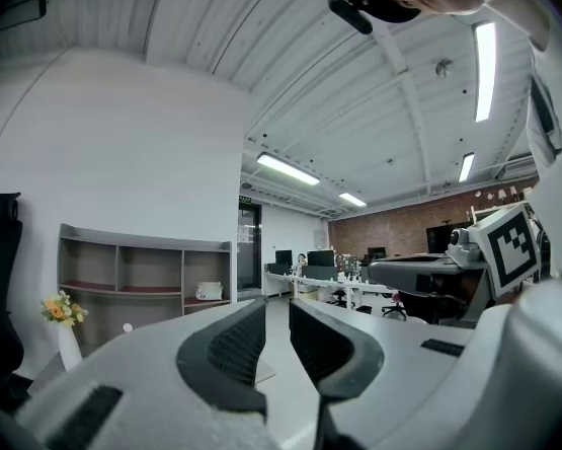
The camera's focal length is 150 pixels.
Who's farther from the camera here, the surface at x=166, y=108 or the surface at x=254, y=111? The surface at x=254, y=111
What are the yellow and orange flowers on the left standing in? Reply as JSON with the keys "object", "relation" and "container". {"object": "flowers", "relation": "in", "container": "white vase"}
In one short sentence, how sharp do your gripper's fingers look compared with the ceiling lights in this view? The gripper fingers look a bit soft and blurry, while the ceiling lights have clearer edges.
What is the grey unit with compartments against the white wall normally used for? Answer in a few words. Storing or displaying things
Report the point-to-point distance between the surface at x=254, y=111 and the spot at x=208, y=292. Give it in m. Approx. 1.96 m
